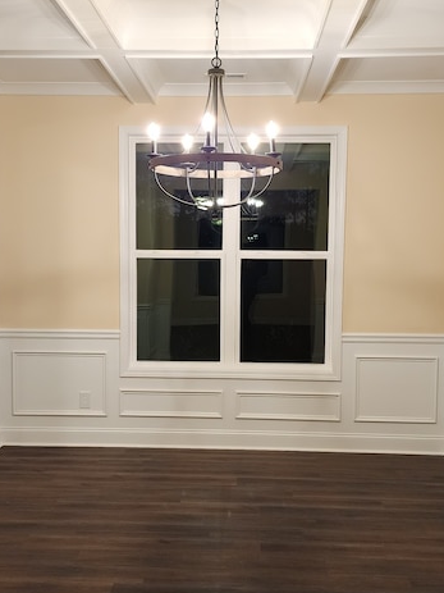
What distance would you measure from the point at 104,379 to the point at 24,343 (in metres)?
0.69

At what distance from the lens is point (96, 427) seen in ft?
17.4

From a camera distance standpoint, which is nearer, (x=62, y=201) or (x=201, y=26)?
(x=201, y=26)

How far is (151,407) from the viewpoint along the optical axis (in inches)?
208

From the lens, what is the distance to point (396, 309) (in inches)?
203

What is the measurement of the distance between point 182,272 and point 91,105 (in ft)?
4.81

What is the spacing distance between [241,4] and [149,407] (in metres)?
3.05

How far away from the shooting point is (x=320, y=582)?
310 centimetres

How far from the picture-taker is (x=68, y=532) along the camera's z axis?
3628mm

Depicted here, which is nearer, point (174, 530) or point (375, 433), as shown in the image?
point (174, 530)

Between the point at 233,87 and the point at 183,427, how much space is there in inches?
105

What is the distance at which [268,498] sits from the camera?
163 inches

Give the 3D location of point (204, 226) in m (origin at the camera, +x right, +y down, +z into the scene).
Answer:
(-0.14, -0.56, 5.36)

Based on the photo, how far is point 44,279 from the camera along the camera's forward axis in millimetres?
5272

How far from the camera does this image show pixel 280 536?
142 inches

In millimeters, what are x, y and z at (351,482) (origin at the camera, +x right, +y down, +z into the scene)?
(881, 1267, 4485)

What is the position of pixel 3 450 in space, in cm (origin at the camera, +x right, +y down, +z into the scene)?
(-171, 120, 515)

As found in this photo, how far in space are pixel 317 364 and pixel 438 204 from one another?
5.07ft

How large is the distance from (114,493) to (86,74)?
2.92 metres

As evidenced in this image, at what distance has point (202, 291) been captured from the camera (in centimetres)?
540

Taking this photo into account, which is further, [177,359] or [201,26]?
[177,359]
